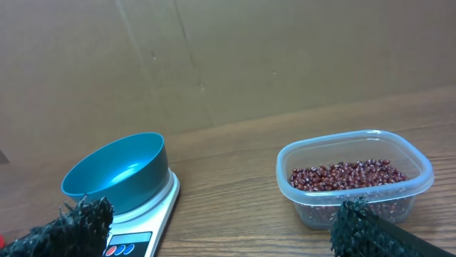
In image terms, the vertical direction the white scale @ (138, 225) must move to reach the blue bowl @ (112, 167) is up.
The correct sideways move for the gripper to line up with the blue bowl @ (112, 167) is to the left.
